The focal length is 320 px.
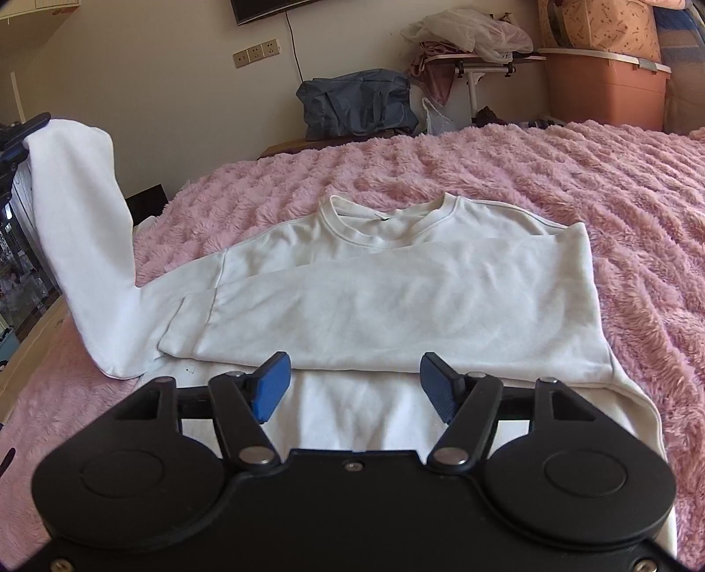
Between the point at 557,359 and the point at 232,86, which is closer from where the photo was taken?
the point at 557,359

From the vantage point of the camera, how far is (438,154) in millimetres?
632

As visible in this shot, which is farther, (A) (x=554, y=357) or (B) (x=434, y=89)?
(B) (x=434, y=89)

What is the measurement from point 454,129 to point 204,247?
128.8 centimetres

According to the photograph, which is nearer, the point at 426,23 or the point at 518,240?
the point at 518,240

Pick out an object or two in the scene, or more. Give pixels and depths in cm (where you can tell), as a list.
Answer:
- white sweatshirt (396,281): 32.2 cm
- pink fluffy bedspread (573,185): 40.9 cm
- blue bag (357,105): 132.6 cm
- orange storage bin (607,88)

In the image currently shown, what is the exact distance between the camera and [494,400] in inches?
2.98

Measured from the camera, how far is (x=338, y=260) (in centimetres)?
38.3

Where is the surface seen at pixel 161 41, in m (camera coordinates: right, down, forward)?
(-1.124, -1.405, 1.272)

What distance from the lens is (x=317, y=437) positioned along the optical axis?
8.37 inches

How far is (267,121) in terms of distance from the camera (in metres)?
1.597

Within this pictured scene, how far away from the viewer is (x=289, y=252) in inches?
17.02

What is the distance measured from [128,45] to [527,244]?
2.315 m

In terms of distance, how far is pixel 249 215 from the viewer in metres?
0.570

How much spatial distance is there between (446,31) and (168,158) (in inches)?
67.70

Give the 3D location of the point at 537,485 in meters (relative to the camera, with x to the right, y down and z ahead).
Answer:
(0.032, 0.036, 0.042)

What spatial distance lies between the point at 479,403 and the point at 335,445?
0.162m

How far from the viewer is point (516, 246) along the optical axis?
1.084ft
